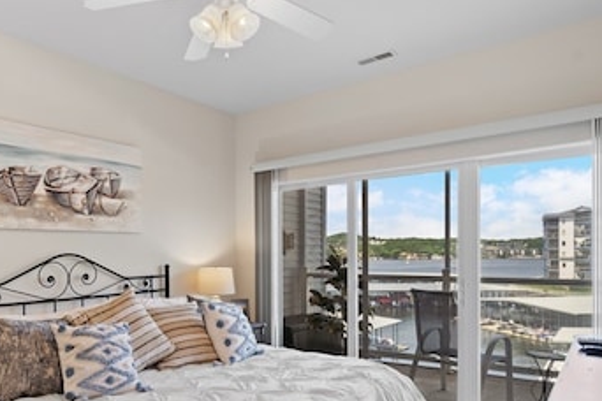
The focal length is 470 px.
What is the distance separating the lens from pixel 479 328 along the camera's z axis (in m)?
3.83

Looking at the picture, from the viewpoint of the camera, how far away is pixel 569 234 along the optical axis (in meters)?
3.66

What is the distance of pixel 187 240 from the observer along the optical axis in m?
4.09

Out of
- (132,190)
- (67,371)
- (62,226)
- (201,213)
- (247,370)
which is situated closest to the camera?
(67,371)

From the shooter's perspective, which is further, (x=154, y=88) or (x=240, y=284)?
(x=240, y=284)

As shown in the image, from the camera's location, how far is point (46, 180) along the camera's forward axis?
2938 millimetres

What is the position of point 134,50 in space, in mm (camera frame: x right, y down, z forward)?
(-1168, -1032, 3250)

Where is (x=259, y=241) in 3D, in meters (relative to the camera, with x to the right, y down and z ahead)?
(-0.43, 0.41, 4.59)

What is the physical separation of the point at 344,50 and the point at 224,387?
2478 millimetres

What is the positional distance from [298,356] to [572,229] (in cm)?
209

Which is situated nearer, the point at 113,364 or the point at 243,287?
the point at 113,364

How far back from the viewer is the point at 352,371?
99.0 inches

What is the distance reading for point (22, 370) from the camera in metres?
1.86

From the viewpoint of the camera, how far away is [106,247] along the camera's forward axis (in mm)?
3315

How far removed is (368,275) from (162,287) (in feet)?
5.85

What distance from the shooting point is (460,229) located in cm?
392

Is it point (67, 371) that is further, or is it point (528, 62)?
point (528, 62)

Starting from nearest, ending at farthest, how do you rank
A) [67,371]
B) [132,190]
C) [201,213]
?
[67,371] → [132,190] → [201,213]

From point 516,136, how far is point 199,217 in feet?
8.15

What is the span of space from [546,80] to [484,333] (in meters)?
1.80

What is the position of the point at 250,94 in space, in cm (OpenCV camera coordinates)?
(-49, -92, 433)

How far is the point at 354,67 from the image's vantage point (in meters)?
3.94

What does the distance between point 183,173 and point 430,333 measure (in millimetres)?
2452
